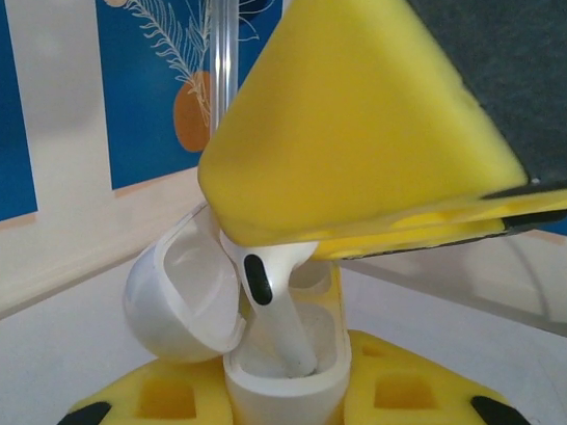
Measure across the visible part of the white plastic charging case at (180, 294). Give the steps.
Real size: about 2.0 cm
Edge pixels: (158, 239), (207, 359)
Size in the image = sqrt((207 - 158)^2 + (359 - 239)^2) = 130 px
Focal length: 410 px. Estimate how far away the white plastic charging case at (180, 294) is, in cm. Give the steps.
Distance from the camera = focal length * real size / size in the image = 410 * 2.0 / 130 = 6.3 cm
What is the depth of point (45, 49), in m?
0.54
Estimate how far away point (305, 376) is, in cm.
6.3
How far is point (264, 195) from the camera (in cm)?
5.4
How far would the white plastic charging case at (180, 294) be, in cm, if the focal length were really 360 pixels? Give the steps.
Distance from the camera = focal length * real size / size in the image = 360 * 2.0 / 130 = 5.5 cm
